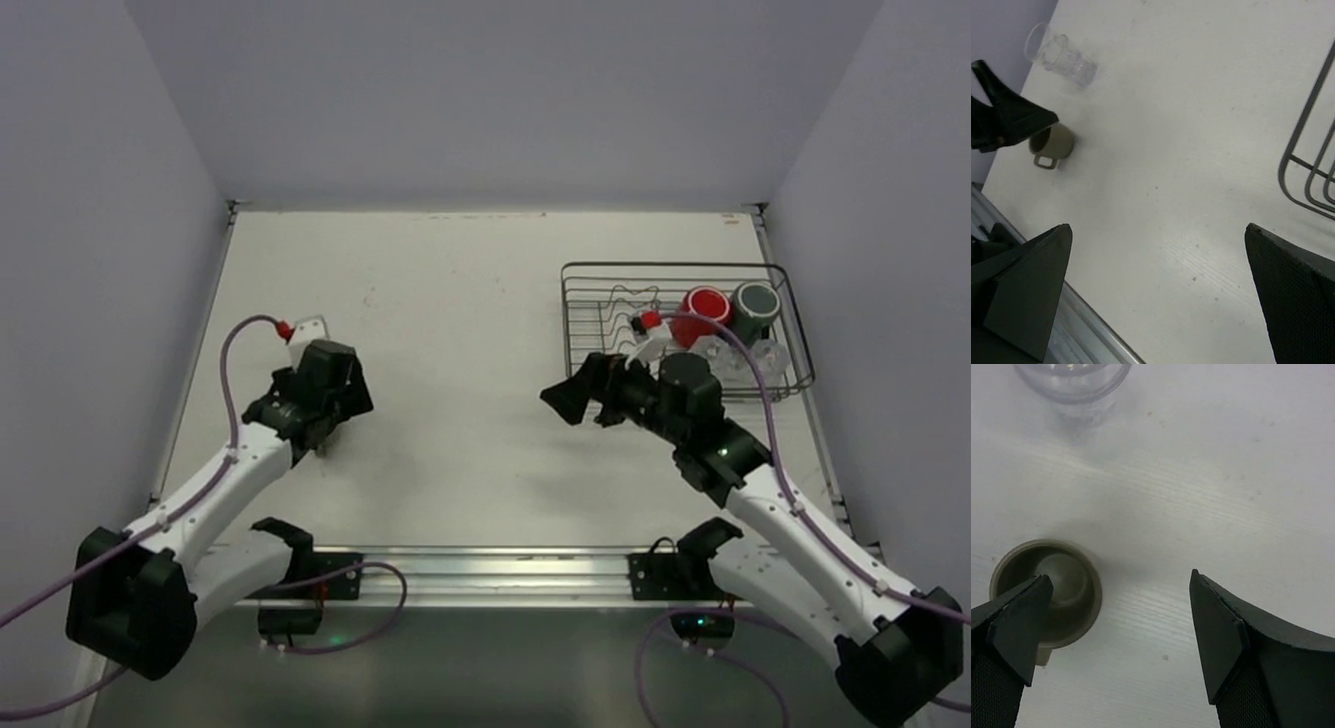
Prompt: What is the distance between the table at (1251, 477) and the olive-tan mug at (1070, 582), measured point to point (millimeters)? Leave out the unit.
Response: 159

Prompt: Point (1099, 425) is how far from point (972, 552) (millimeters)? Leave out the unit.
Response: 133

Prompt: Distance of the olive-tan mug at (1070, 582) from the lens (millimeters)? Leave out the unit.
Response: 221

